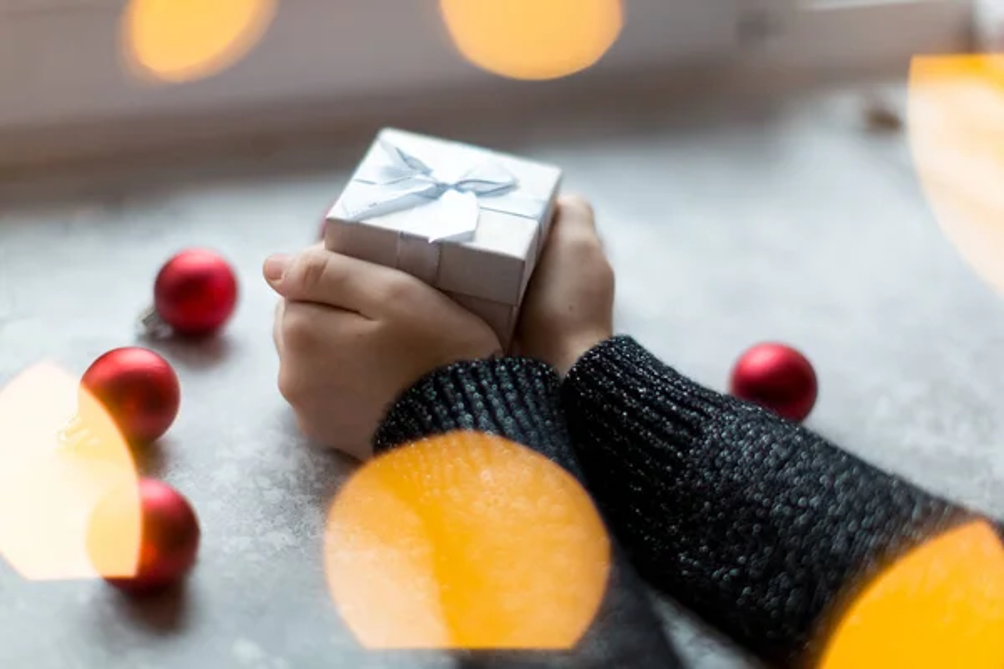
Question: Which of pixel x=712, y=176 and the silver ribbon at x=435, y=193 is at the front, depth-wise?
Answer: the silver ribbon at x=435, y=193

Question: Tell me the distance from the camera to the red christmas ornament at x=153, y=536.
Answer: 69.6 centimetres

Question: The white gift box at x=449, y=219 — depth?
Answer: 75.2 centimetres

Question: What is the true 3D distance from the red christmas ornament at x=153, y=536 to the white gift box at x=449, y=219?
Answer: 18.1 centimetres

